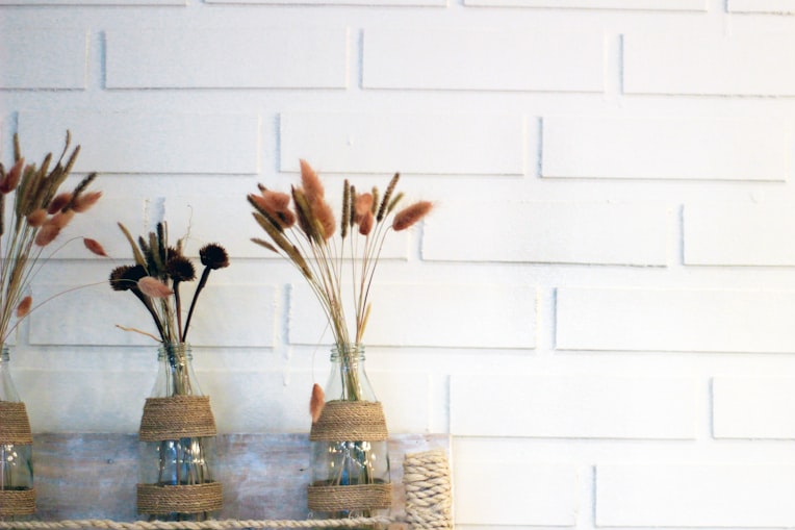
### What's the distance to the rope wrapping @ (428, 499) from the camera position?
approx. 4.7 feet

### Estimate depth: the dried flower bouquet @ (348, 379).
approx. 4.8 feet

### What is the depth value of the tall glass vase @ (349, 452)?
approx. 4.8 feet

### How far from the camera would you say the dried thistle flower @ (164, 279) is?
approx. 4.9 feet

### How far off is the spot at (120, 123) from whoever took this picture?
approx. 5.2 feet

